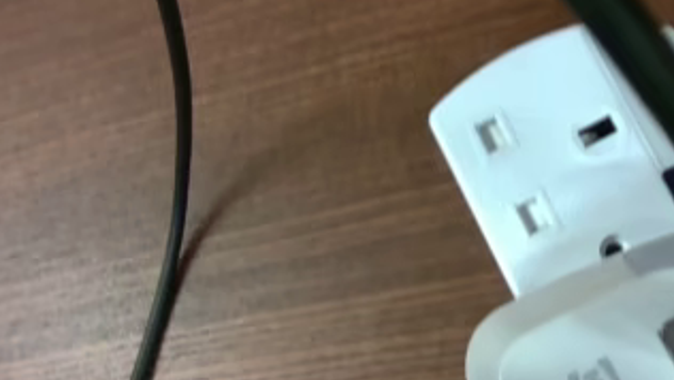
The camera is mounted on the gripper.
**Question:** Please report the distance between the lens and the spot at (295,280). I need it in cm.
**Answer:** 20.6 centimeters

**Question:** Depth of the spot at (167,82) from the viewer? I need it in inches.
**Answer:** 9.1 inches

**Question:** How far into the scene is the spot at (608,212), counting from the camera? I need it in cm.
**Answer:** 15.6 centimeters

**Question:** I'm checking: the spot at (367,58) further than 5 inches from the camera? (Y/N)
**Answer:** Y

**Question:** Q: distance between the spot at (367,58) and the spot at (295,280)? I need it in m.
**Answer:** 0.069 meters

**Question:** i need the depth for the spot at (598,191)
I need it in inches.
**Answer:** 6.2 inches

